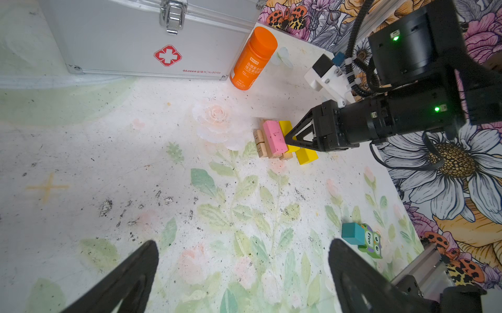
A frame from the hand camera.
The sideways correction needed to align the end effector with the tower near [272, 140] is 5.4 centimeters right.
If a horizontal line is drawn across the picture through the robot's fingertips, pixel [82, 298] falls below it.
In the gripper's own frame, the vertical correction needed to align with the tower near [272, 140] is 4.4 centimeters down.
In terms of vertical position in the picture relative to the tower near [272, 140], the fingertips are further down.
